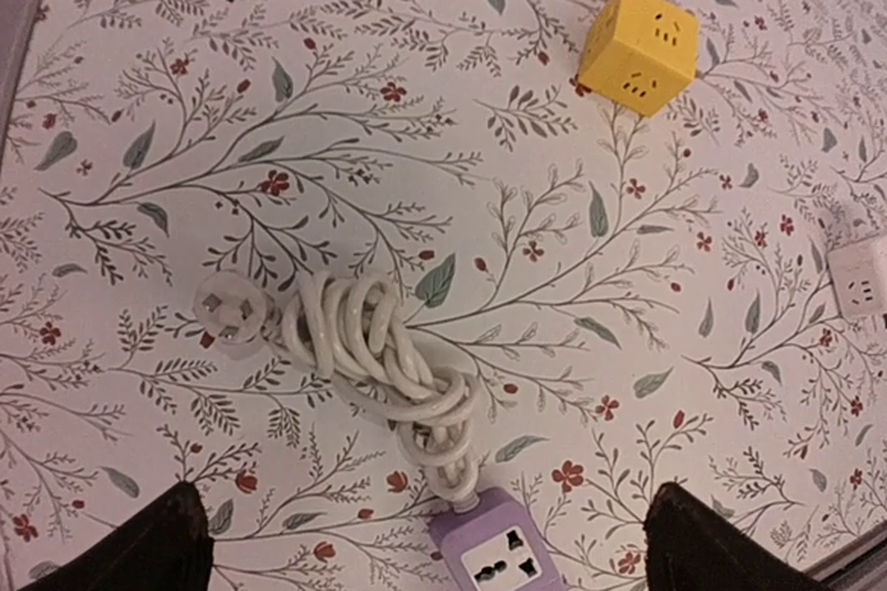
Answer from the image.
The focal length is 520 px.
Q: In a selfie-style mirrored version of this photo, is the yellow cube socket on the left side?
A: Yes.
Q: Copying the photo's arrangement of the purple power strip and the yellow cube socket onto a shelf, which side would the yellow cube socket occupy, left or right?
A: Right.
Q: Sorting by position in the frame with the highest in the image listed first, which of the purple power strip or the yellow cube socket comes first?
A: The yellow cube socket.
